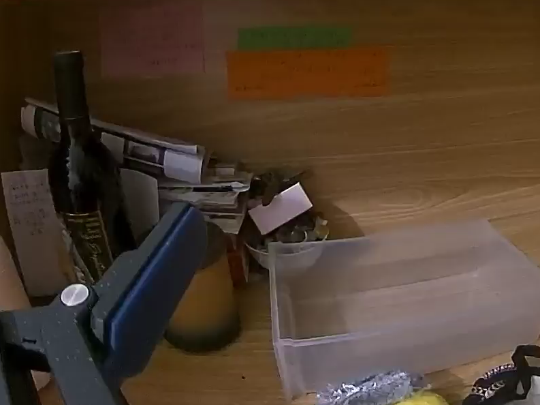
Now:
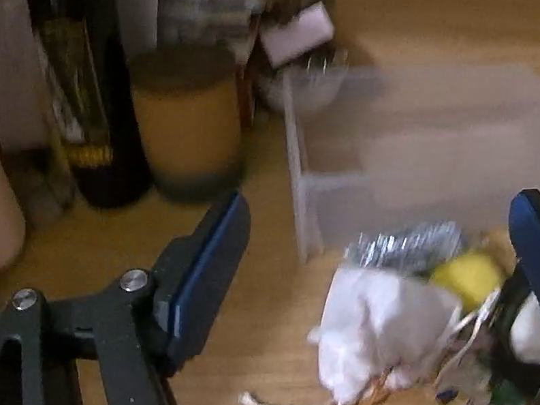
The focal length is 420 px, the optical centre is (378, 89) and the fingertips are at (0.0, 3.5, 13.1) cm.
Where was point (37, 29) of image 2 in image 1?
[60, 213]
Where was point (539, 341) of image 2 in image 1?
out of view
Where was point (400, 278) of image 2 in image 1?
out of view
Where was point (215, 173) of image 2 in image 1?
[215, 328]
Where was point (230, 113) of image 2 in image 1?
[224, 279]
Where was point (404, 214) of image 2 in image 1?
[374, 358]
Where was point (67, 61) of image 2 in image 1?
[86, 240]
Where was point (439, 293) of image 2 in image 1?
out of view
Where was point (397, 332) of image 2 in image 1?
out of view
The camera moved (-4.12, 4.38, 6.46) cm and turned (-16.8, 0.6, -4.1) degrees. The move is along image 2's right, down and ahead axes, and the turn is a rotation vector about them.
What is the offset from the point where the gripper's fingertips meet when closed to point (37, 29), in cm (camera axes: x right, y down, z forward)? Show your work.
In image 1: (60, 213)
Lens distortion: too large to triangulate
Depth by eye ≈ 20.8 cm
Right of the camera ≈ -22.6 cm
Down from the camera ≈ -3.9 cm
From the fingertips = (right, down, depth) − fingertips = (-22.6, -3.9, 20.8) − (0.0, 3.5, 13.1) = (-22.6, -7.4, 7.7) cm
Between the fingers? no
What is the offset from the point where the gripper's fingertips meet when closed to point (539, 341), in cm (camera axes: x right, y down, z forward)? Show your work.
In image 1: out of view, so can't triangulate
Depth by eye ≈ 18.7 cm
Right of the camera ≈ 8.8 cm
Down from the camera ≈ 13.8 cm
From the fingertips = (right, down, depth) − fingertips = (8.8, 13.8, 18.7) − (0.0, 3.5, 13.1) = (8.8, 10.3, 5.6) cm
Between the fingers? no
